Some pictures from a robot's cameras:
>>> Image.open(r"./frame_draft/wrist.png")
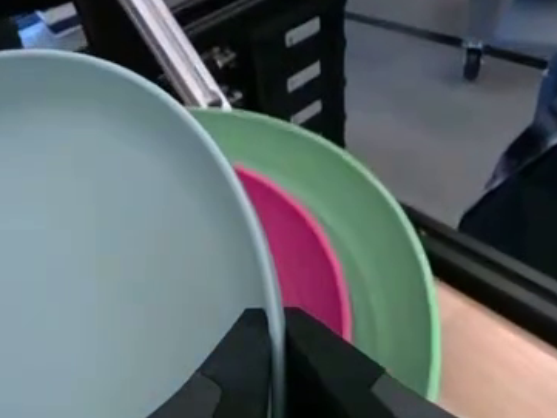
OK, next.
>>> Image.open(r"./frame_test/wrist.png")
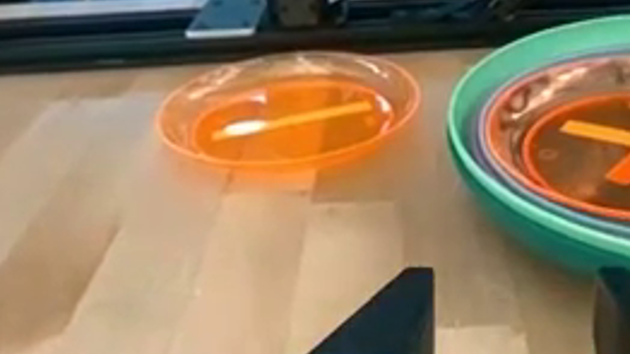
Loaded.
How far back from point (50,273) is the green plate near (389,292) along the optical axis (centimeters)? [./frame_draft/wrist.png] It's 3.1 cm deeper.
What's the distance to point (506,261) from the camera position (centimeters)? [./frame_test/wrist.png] 33.9 cm.
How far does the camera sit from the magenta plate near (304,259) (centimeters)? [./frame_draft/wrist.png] 19.1 cm or so.
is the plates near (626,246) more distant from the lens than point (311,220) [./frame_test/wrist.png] No.
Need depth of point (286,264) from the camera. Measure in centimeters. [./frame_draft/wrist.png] Around 19.6 cm.
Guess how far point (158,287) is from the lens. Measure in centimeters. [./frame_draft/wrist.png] The depth is 13.4 cm.
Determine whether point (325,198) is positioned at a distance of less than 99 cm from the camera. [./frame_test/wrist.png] Yes.
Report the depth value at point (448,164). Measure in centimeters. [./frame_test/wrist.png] It's roughly 41.6 cm from the lens.
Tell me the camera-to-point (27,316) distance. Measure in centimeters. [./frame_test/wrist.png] Looks like 35.1 cm.
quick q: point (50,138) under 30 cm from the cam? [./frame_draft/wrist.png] Yes.
